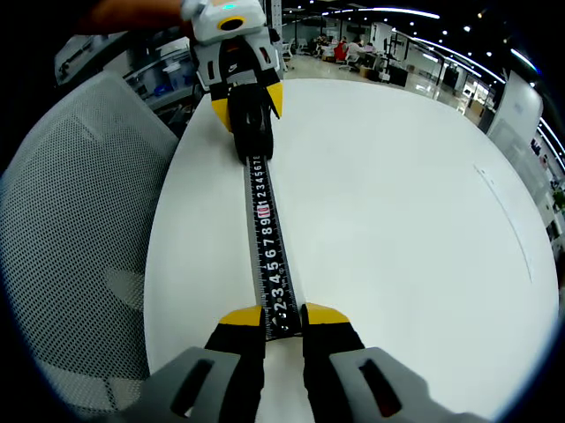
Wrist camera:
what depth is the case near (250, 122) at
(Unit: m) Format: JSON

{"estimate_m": 0.178}

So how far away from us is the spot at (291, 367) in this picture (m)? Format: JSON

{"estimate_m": 0.100}

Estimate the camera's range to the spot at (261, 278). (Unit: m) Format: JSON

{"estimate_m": 0.131}

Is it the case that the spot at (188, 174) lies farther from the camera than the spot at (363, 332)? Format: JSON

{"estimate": true}

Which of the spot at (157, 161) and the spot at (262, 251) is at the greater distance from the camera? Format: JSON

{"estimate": "spot at (157, 161)"}

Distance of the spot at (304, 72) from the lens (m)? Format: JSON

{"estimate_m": 3.162}

